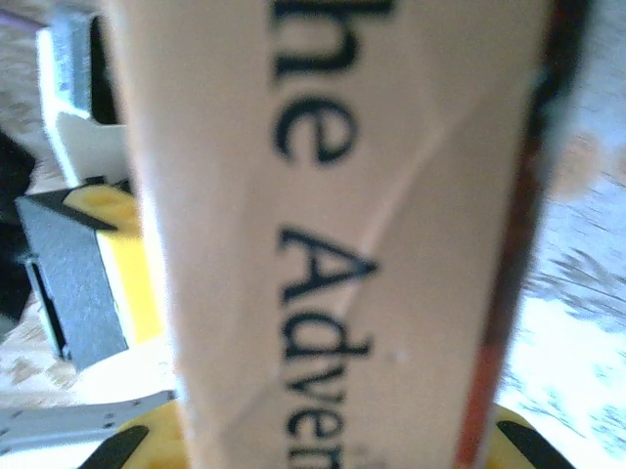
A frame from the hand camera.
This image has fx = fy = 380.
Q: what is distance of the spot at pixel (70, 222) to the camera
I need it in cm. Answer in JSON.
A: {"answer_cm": 10.4}
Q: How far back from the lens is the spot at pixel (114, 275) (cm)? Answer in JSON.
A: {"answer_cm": 10.2}
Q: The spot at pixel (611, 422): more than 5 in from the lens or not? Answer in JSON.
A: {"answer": true}
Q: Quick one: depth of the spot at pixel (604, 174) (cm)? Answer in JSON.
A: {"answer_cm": 20.3}
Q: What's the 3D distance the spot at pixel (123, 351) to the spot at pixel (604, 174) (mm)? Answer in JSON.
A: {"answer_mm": 240}
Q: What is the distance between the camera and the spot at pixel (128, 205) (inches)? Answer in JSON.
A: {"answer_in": 4.7}
